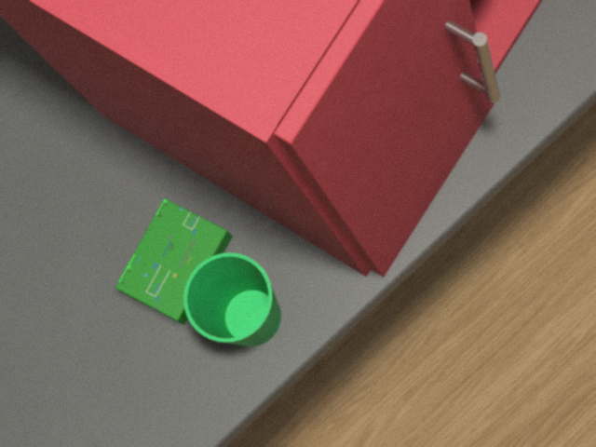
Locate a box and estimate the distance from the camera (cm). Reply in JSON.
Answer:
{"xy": [170, 258], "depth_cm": 163.3}

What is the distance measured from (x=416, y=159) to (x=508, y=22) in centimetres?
22.3

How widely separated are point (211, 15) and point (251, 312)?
49.5cm

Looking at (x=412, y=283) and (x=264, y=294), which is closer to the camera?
(x=264, y=294)

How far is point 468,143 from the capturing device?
5.350 feet

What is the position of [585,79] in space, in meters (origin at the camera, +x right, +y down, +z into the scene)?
(0.264, -0.132, 1.628)

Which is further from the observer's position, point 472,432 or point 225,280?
point 472,432

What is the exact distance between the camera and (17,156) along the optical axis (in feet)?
5.61

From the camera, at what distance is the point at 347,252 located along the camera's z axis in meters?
1.52

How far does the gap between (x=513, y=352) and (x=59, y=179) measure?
0.78 metres

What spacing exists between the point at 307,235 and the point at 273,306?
80mm

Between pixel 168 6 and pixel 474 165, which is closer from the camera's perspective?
pixel 168 6

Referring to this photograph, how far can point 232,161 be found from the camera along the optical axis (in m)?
1.40

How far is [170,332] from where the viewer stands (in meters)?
1.65

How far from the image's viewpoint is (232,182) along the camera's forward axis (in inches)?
60.97

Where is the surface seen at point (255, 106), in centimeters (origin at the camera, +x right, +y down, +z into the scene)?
(-2.8, -7.7, 117.1)

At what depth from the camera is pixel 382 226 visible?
59.37 inches

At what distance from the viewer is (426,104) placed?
1.42m
